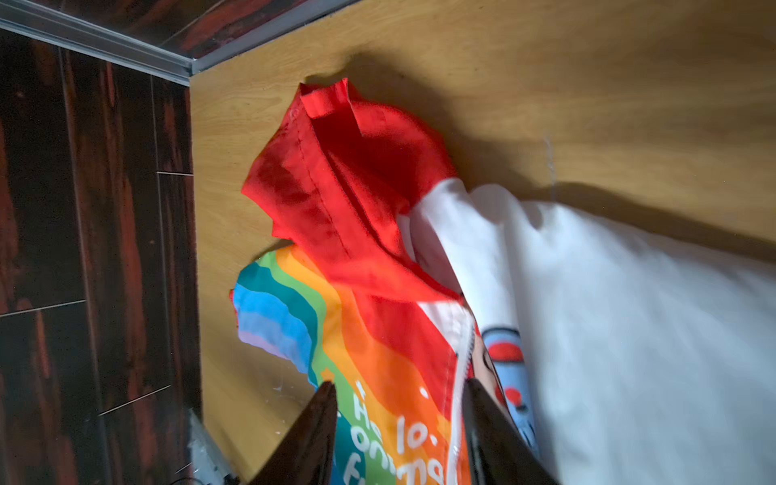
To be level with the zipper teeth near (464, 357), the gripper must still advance 7 centimeters.
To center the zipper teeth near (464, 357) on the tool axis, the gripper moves 5 centimeters to the right and 7 centimeters down.
